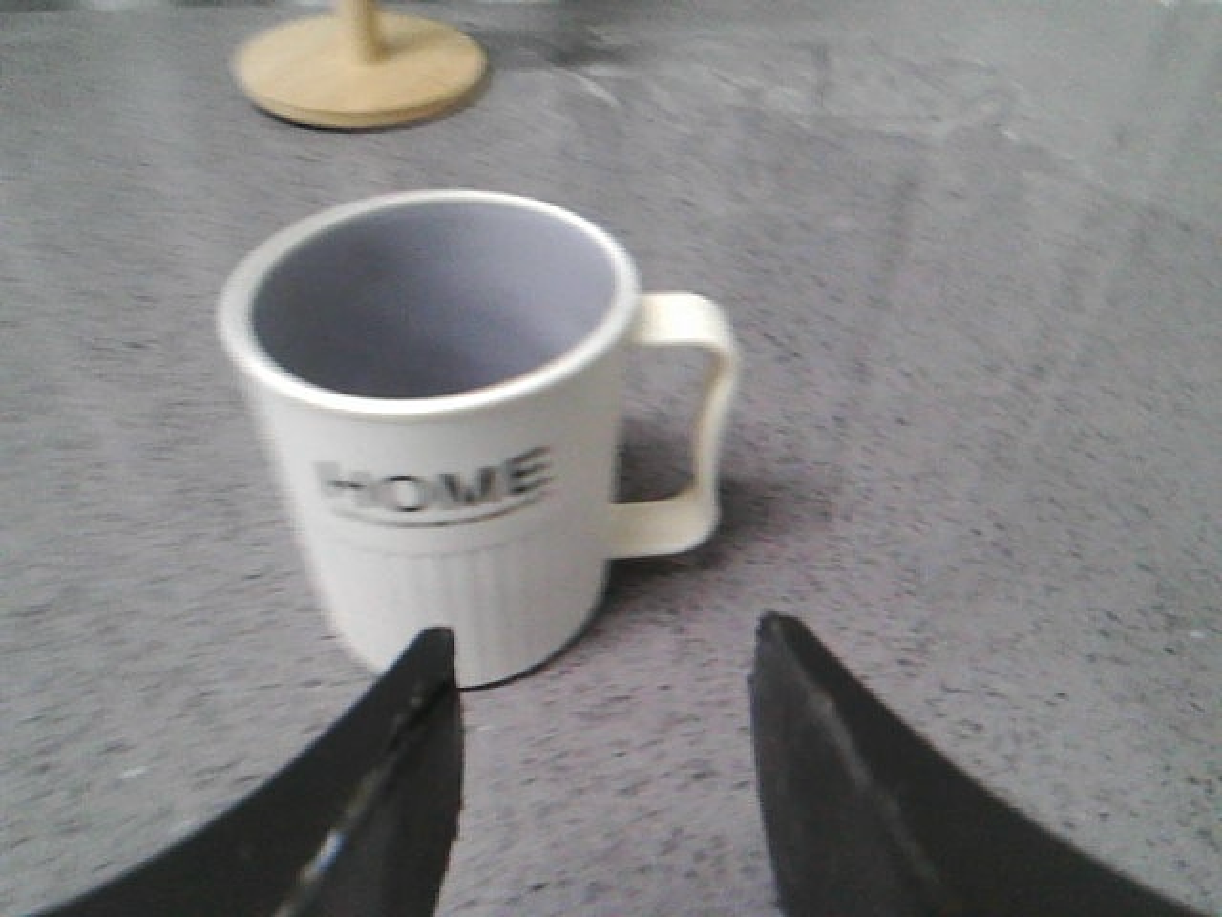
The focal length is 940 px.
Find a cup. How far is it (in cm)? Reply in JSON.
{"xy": [426, 342], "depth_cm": 24.7}
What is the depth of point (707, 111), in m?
0.49
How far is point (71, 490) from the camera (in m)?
0.28
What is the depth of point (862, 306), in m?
0.36
